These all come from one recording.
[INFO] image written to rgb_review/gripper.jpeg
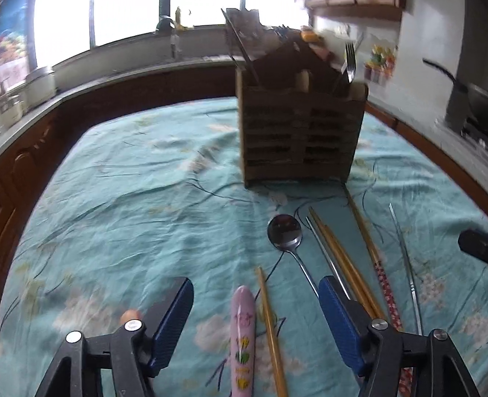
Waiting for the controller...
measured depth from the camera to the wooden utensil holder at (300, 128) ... 271 mm
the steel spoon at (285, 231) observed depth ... 241 mm
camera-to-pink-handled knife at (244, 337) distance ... 157 mm
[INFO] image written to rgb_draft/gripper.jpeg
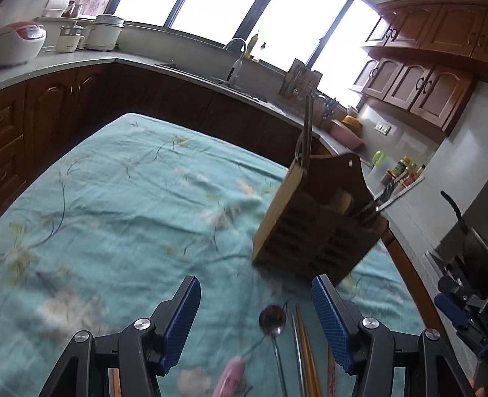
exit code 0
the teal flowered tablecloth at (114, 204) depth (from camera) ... 298 mm
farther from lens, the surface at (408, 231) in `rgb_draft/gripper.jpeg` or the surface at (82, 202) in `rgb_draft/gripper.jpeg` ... the surface at (408, 231) in `rgb_draft/gripper.jpeg`
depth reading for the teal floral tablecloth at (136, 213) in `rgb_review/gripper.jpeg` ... 272 mm
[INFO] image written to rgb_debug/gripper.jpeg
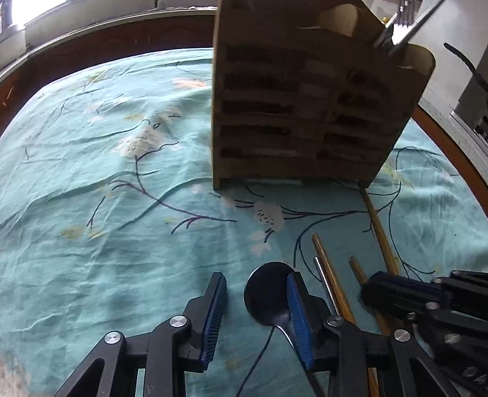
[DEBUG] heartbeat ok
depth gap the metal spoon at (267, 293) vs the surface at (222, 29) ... 33 mm
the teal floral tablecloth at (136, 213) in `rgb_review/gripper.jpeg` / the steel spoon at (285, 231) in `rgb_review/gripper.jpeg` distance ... 185 mm
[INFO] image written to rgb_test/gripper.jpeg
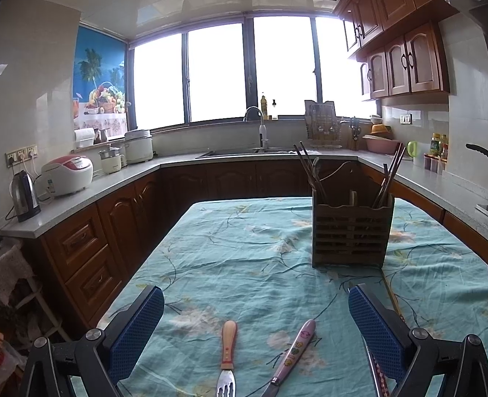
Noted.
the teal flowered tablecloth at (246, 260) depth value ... 408 mm
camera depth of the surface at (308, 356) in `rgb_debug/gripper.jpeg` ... 65 mm
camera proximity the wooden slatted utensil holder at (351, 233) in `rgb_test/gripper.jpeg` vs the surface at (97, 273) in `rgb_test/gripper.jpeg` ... the wooden slatted utensil holder at (351, 233) in `rgb_test/gripper.jpeg`
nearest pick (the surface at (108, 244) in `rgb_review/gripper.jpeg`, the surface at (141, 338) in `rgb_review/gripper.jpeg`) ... the surface at (141, 338) in `rgb_review/gripper.jpeg`
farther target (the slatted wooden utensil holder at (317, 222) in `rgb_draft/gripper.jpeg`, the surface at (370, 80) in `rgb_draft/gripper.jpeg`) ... the surface at (370, 80) in `rgb_draft/gripper.jpeg`
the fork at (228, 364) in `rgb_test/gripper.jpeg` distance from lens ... 202 mm
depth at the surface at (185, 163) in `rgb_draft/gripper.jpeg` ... 476 mm
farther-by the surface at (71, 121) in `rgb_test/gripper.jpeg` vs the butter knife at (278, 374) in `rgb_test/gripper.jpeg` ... 1003 mm
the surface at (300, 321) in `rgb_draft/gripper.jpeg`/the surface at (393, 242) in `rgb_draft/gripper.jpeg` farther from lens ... the surface at (393, 242) in `rgb_draft/gripper.jpeg`
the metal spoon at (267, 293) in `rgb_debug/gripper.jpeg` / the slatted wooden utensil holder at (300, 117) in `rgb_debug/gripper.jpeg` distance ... 115 mm
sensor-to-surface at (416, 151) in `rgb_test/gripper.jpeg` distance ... 1320 mm
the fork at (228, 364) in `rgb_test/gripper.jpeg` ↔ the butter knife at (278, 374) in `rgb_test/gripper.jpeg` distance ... 56 mm
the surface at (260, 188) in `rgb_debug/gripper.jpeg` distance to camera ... 189 mm
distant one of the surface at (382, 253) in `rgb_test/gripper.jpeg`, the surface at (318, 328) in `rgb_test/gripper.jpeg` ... the surface at (382, 253) in `rgb_test/gripper.jpeg`
